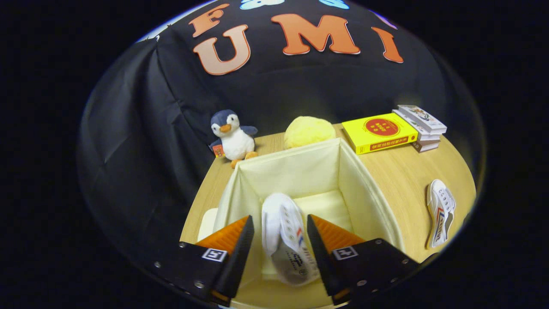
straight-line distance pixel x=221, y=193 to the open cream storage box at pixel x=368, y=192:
41.1 cm
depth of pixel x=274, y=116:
67.5 cm
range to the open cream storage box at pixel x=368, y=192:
14.8 cm
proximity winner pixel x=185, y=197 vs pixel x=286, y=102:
pixel x=286, y=102
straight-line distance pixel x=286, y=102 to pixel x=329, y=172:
49.3 cm
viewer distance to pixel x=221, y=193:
41.8 cm
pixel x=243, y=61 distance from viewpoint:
47.2 cm
